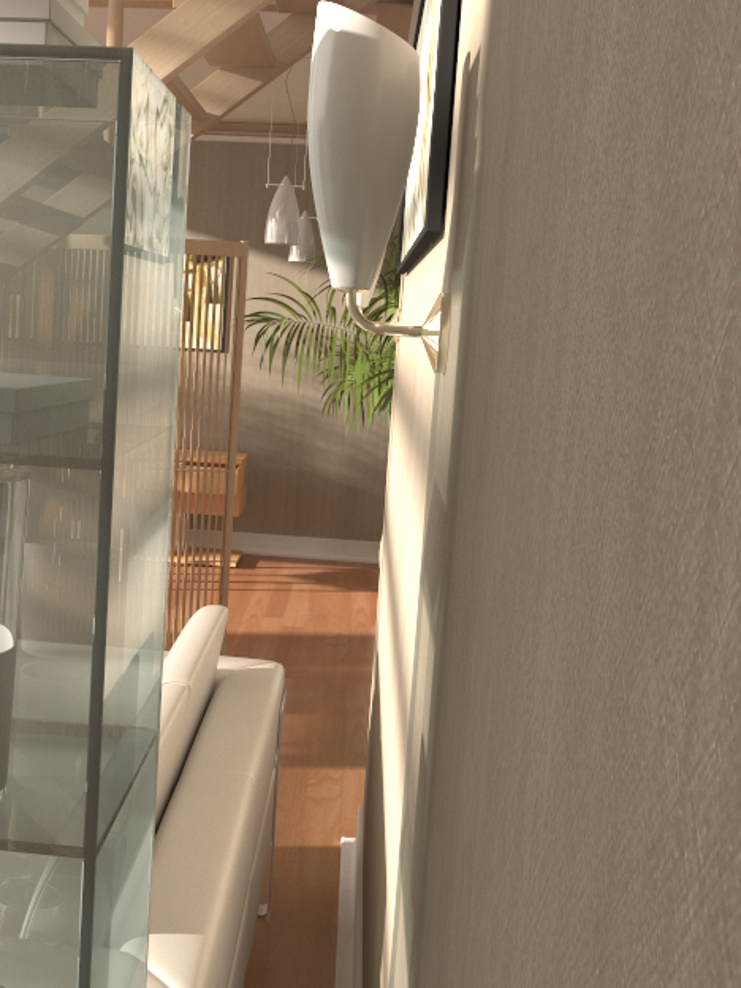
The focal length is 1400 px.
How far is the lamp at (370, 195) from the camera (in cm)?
139.0
